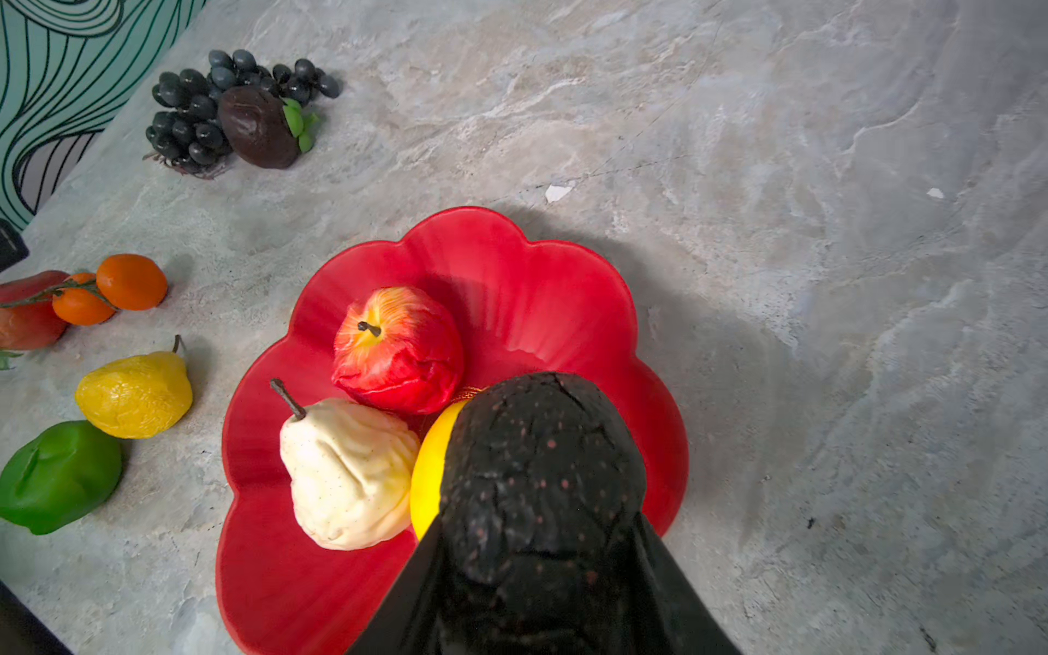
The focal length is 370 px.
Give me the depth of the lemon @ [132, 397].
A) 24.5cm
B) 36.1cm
A) 24.5cm

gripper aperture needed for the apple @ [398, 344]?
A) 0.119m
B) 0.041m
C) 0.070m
C) 0.070m

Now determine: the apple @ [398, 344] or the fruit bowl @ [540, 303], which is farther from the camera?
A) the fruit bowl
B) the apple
A) the fruit bowl

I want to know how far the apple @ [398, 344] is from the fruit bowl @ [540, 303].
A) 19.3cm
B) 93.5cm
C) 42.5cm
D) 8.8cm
D) 8.8cm

